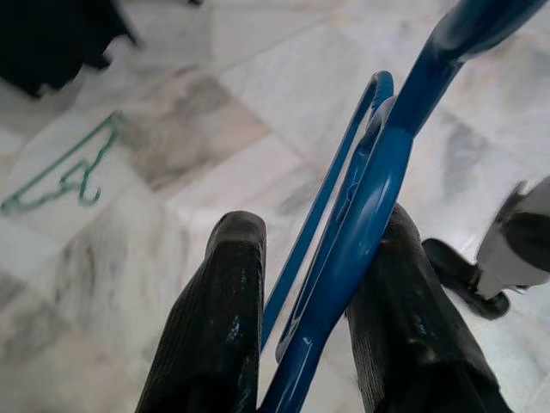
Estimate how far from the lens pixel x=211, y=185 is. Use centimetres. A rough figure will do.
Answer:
81
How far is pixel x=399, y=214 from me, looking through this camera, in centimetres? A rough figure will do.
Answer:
8
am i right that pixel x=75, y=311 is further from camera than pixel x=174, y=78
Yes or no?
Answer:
no
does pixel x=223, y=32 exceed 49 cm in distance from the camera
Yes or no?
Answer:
yes
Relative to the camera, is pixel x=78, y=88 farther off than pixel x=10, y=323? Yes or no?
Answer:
yes
